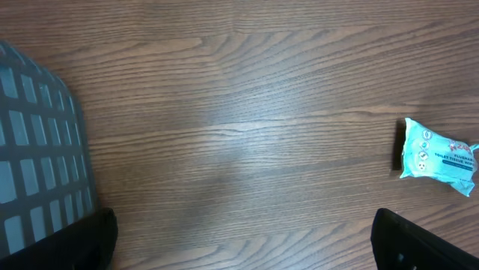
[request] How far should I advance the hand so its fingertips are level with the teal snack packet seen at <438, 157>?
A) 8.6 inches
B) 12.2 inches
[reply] A
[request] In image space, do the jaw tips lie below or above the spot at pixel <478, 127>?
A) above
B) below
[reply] B
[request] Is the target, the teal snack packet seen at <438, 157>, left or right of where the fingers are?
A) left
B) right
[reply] B
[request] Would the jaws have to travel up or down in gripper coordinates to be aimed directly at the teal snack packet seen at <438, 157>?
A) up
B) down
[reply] B
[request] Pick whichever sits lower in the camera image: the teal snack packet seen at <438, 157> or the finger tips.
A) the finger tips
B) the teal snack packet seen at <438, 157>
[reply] A
